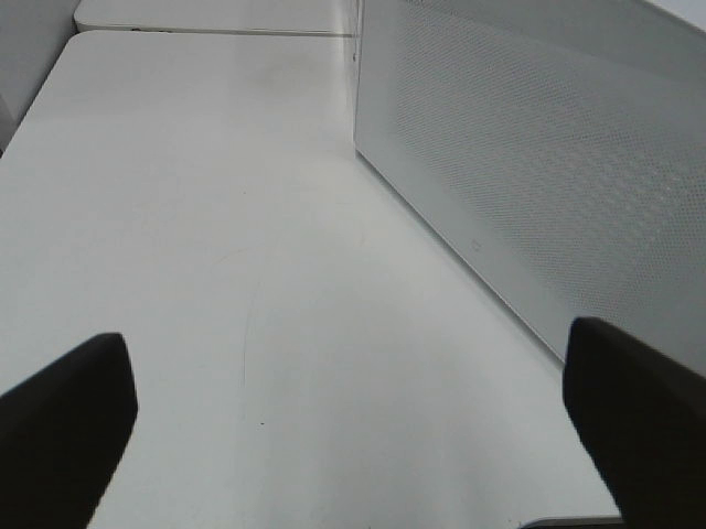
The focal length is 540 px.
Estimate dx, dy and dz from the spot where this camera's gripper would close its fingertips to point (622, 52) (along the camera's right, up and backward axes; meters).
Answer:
(0.133, 0.124, -0.149)

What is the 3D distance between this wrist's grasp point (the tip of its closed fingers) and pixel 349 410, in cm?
26.5

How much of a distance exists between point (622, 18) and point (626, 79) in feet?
0.096

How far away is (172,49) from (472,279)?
46.8 cm

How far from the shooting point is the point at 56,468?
0.092 metres

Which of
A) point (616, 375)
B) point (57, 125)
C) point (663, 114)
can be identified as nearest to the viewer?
point (616, 375)

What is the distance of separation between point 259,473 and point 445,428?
124 millimetres

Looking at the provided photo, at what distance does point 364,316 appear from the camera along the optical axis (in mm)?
423

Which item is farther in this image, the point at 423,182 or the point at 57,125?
the point at 57,125

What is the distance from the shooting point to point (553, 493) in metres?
0.343

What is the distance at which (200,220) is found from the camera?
0.483 metres

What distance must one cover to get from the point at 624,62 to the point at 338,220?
273mm

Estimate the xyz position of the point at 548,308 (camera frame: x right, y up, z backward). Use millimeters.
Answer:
(141, -48, -389)

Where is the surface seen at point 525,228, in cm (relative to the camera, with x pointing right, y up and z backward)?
(12.1, 0.8, -37.7)

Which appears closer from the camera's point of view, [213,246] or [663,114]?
[663,114]

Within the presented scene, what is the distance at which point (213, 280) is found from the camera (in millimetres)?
441

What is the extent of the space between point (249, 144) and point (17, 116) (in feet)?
0.802

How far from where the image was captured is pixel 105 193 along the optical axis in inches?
19.76

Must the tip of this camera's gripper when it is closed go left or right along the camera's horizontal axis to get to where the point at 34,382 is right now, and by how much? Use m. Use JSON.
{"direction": "left", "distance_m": 0.055}

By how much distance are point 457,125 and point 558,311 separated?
0.497 feet

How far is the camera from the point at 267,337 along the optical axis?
40.8cm

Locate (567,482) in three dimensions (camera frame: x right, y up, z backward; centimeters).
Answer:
(13.7, -15.3, -34.8)

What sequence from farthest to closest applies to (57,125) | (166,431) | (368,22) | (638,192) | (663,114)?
(57,125), (368,22), (166,431), (638,192), (663,114)

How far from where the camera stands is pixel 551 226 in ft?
1.170

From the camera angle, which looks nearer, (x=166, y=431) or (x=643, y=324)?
(x=643, y=324)

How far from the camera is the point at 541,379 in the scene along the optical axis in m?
0.394

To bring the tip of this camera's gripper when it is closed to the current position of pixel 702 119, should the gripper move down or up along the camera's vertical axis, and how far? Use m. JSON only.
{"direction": "up", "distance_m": 0.086}
